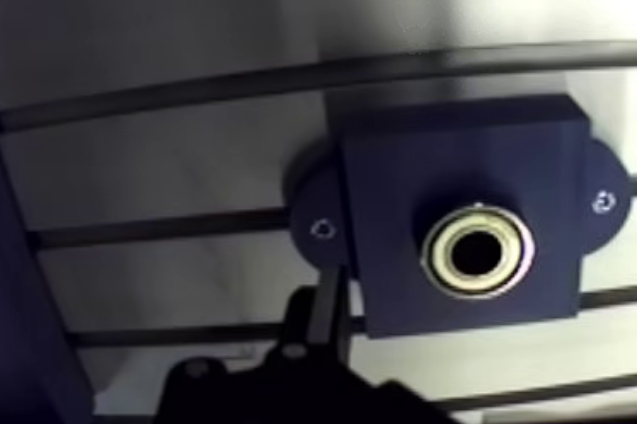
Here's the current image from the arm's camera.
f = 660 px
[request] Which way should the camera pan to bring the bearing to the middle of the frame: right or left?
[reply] right
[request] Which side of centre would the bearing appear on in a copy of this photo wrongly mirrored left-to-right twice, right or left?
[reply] right
